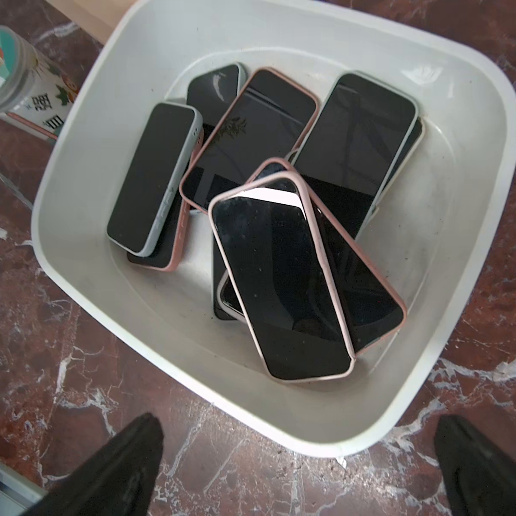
forward distance from the gripper tips along the approach axis to the shallow white plastic storage box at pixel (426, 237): 17.4 cm
measured fingertip distance to the pink-cased phone at pixel (291, 176): 13.9 cm
left or right from the gripper to the shallow white plastic storage box: right
